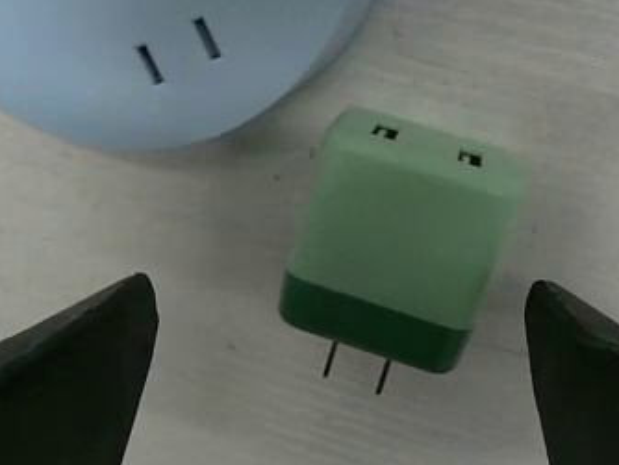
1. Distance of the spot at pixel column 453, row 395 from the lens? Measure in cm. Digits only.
18.3
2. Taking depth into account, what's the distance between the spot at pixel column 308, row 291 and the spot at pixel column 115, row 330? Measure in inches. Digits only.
1.5
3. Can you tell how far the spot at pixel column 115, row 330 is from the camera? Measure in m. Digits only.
0.130
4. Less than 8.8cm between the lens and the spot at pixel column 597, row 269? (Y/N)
N
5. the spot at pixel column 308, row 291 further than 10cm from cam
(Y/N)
Y
